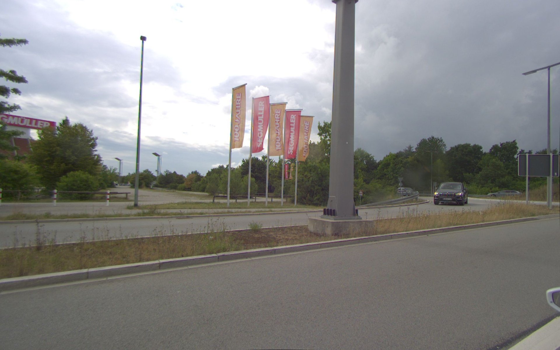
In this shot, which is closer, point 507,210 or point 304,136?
point 507,210

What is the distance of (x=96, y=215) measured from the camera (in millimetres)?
9955

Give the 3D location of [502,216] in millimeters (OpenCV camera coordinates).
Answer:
(8124, 1395, 10610)

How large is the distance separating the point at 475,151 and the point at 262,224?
85.2 metres

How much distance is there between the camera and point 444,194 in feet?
65.6

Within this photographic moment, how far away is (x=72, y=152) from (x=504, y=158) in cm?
9146

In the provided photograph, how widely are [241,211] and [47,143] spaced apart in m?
31.5

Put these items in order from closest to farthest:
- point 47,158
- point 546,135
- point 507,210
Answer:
point 507,210 < point 546,135 < point 47,158

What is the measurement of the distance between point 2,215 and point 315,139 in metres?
31.8

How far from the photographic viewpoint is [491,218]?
10.0 meters

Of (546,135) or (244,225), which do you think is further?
(546,135)

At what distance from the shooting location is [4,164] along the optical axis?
75.5 ft

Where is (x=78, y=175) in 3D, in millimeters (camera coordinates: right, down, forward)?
(-17805, -174, 25153)

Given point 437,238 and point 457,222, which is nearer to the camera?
point 437,238

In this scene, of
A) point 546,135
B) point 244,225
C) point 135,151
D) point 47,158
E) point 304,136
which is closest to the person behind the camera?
point 244,225

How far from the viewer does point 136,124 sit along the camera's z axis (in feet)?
46.9

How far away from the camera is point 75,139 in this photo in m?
33.0

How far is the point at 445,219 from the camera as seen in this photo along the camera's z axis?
888 centimetres

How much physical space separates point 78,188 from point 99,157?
13778 mm

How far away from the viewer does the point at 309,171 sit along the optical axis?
36128 millimetres

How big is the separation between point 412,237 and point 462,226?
286 cm

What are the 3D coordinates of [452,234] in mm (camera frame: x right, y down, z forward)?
(4482, 1445, 7546)

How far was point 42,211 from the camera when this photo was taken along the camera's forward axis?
31.9 feet
